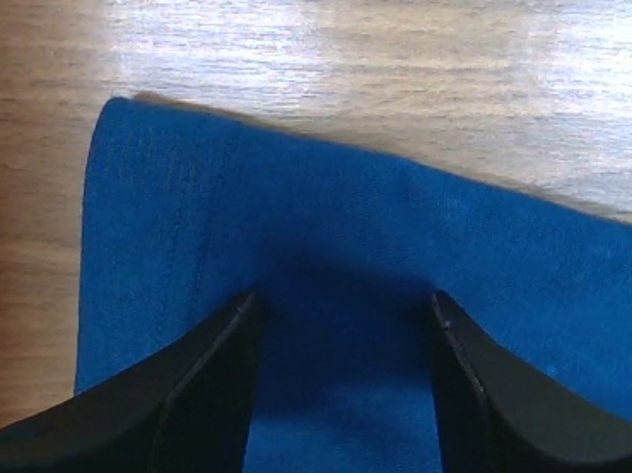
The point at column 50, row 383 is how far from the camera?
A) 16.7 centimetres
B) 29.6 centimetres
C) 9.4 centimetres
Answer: A
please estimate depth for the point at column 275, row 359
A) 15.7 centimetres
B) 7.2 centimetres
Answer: A
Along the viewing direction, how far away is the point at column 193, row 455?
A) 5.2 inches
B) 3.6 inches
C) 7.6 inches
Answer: B
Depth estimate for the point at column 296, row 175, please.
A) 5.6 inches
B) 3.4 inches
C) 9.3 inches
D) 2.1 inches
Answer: A
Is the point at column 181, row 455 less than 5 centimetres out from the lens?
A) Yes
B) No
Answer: B
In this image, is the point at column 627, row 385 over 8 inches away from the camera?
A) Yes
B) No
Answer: B
